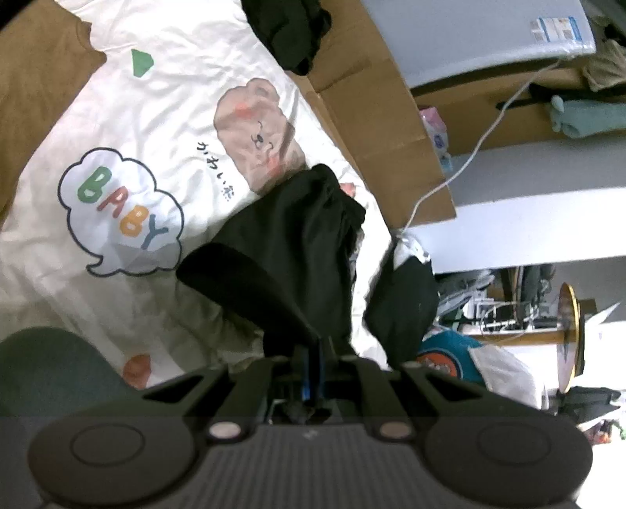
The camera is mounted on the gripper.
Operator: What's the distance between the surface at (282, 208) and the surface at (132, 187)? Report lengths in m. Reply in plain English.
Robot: My estimate is 0.237 m.
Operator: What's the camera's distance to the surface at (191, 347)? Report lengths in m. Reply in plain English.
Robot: About 0.325 m.
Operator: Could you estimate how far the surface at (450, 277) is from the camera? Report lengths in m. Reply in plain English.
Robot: 0.889 m or so.
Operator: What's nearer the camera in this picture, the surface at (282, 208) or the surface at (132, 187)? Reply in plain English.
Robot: The surface at (132, 187) sits closer.
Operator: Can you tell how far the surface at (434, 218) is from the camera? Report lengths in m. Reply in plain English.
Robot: It's 0.723 m away.
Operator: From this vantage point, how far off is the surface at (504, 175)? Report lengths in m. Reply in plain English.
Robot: Somewhere near 0.655 m.
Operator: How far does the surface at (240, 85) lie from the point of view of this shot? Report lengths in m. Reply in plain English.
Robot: It's 0.412 m away.
